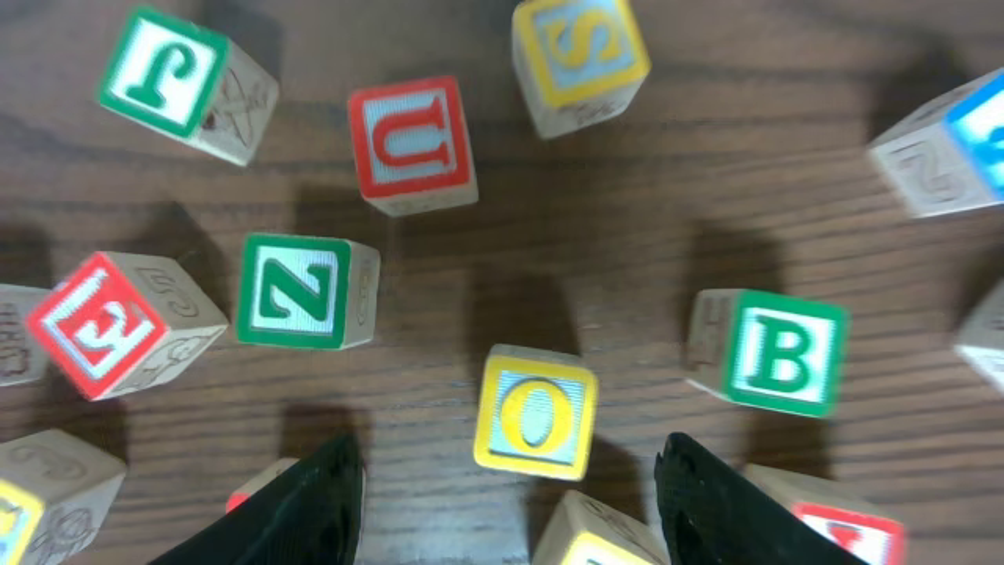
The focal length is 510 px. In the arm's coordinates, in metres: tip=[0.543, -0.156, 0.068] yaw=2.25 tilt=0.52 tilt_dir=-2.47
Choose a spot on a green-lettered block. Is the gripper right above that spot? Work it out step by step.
Green-lettered block: pixel (308, 275)
Where the gripper would land: (501, 421)
Gap right in the picture ≈ -0.052 m
Gap up in the picture ≈ 0.038 m
Picture right, in the arm's axes = (cos(yaw), sin(yaw)) = (cos(2.25), sin(2.25)) = (-0.628, 0.778)
Picture up, in the arm's axes = (-sin(yaw), cos(yaw)) = (-0.778, -0.628)
Move = gap right · picture right + gap up · picture up = -0.052 · (-0.628, 0.778) + 0.038 · (-0.778, -0.628) = (0.003, -0.064) m
Goal = tip + move = (0.543, -0.156) + (0.003, -0.064) = (0.546, -0.220) m
Length of the move = √(0.003² + (-0.064)²) = 0.064 m
Lined up (within 0.02 m)? 0.064 ≥ 0.02, so no
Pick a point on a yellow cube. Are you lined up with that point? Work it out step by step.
Yellow cube: pixel (538, 386)
Where the gripper would land: (501, 421)
Gap right in the picture ≈ 0.010 m
Gap up in the picture ≈ 0.010 m
Picture right, in the arm's axes = (cos(yaw), sin(yaw)) = (cos(2.25), sin(2.25)) = (-0.628, 0.778)
Picture up, in the arm's axes = (-sin(yaw), cos(yaw)) = (-0.778, -0.628)
Move = gap right · picture right + gap up · picture up = 0.010 · (-0.628, 0.778) + 0.010 · (-0.778, -0.628) = (-0.014, 0.002) m
Goal = tip + move = (0.543, -0.156) + (-0.014, 0.002) = (0.529, -0.154) m
Length of the move = √((-0.014)² + 0.002²) = 0.014 m
Lined up (within 0.02 m)? 0.014 < 0.02, so yes
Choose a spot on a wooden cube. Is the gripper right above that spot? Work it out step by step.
Wooden cube: pixel (127, 322)
Where the gripper would land: (501, 421)
Gap right in the picture ≈ -0.101 m
Gap up in the picture ≈ 0.025 m
Picture right, in the arm's axes = (cos(yaw), sin(yaw)) = (cos(2.25), sin(2.25)) = (-0.628, 0.778)
Picture up, in the arm's axes = (-sin(yaw), cos(yaw)) = (-0.778, -0.628)
Move = gap right · picture right + gap up · picture up = -0.101 · (-0.628, 0.778) + 0.025 · (-0.778, -0.628) = (0.044, -0.094) m
Goal = tip + move = (0.543, -0.156) + (0.044, -0.094) = (0.587, -0.250) m
Length of the move = √(0.044² + (-0.094)²) = 0.104 m
Lined up (within 0.02 m)? 0.104 ≥ 0.02, so no
